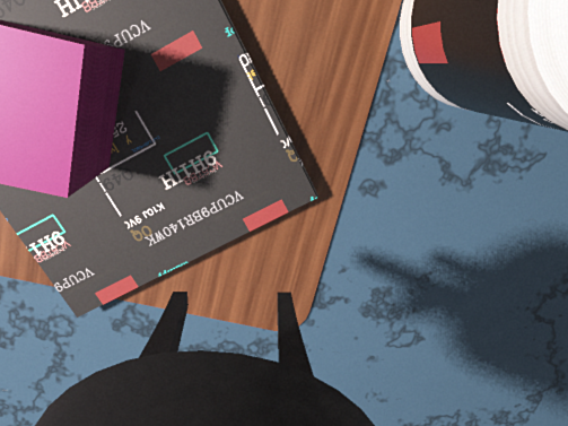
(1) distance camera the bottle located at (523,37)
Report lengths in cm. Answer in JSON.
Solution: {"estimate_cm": 11.3}
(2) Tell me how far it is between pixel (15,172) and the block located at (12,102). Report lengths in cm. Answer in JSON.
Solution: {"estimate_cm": 2.2}
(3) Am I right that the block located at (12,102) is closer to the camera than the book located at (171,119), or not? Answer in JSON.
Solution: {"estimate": true}
